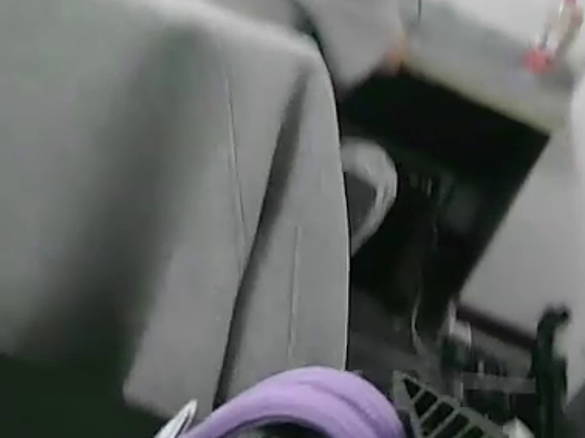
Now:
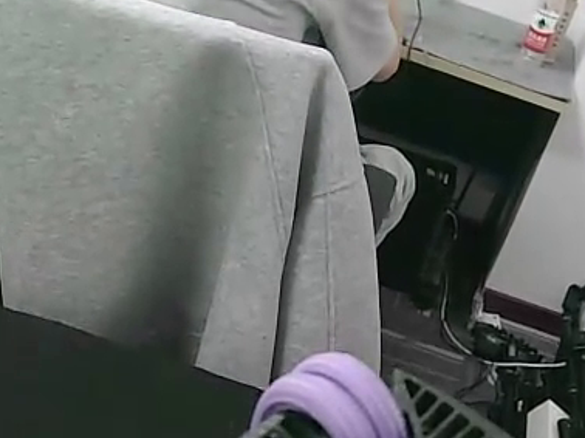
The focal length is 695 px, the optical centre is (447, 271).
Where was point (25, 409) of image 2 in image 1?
out of view
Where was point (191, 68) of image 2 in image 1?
[145, 42]
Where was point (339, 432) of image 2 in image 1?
moved
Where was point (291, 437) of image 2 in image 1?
on the gripper
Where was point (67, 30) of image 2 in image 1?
out of view
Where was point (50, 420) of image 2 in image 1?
out of view
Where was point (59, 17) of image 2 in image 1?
out of view
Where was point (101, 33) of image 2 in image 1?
out of view
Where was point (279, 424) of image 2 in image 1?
on the gripper
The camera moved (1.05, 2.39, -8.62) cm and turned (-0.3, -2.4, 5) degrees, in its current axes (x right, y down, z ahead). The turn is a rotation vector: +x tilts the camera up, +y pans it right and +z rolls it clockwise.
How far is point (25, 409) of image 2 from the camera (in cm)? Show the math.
Same point in image 1: out of view, so can't triangulate
Estimated depth ≈ 48.6 cm
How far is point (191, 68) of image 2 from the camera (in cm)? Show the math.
Same point in image 1: (145, 42)
Lens distortion: small
With the camera's turn undone = (145, 42) rotated by (0.3, 2.4, -5) degrees = (160, 68)
Parallax in x = 160 - 191 = -31 px
Pixels from centre = 160 - 447 = -287 px
Depth = (focal length × move right - pixels from centre × move ahead) / parallax = (695 × 1.05 - (-287) × (-8.62)) / (-31) = (729.75 - 2473.94) / (-31) = -1744.19 / (-31) = 56.3 cm
